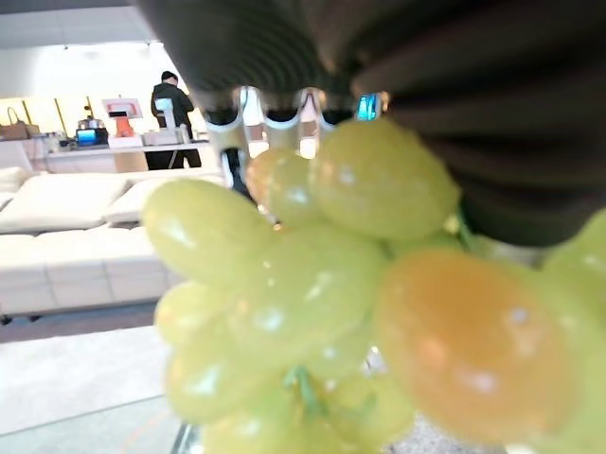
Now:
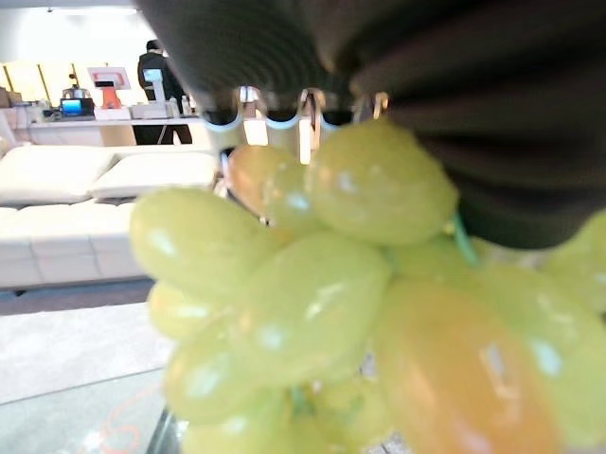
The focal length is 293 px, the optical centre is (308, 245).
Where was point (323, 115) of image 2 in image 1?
on the gripper
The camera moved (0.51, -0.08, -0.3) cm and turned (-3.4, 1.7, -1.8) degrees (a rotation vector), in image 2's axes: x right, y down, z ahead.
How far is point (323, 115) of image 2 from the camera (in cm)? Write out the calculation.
Match in image 1: it moves with the camera, so can't triangulate
Depth by eye ~ 9.8 cm
